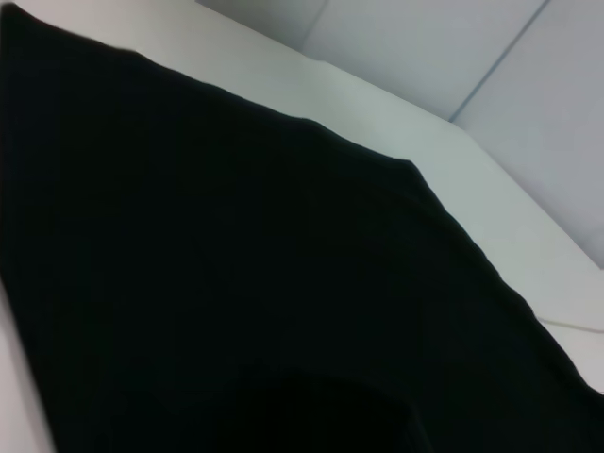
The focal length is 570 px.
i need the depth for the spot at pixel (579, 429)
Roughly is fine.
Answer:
About 18 inches from the camera.
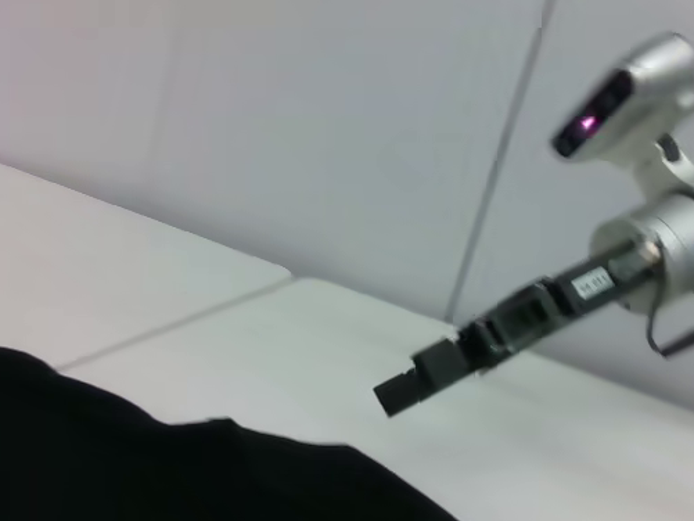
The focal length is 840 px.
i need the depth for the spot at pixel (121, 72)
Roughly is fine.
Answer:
About 38 inches from the camera.
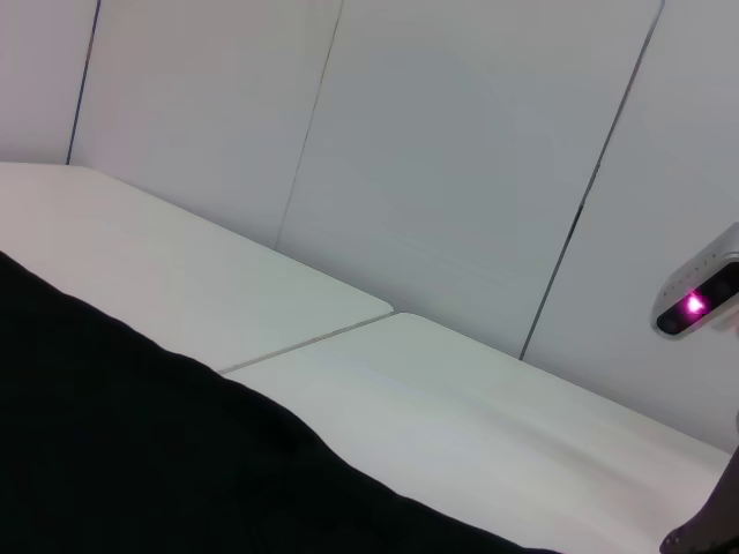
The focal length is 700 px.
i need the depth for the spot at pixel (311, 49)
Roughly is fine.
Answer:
About 38 inches from the camera.
